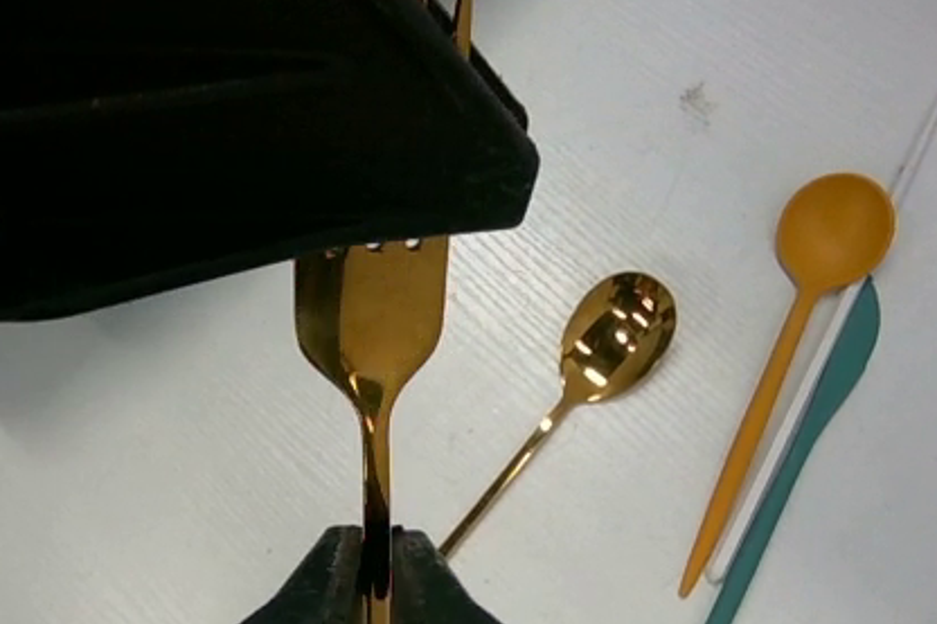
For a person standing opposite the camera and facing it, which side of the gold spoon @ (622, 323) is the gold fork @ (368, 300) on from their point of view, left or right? Right
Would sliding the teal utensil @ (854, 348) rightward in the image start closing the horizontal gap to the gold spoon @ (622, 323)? No
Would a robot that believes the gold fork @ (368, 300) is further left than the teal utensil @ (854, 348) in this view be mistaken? No
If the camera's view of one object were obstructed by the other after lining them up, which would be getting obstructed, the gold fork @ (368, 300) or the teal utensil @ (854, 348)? The teal utensil
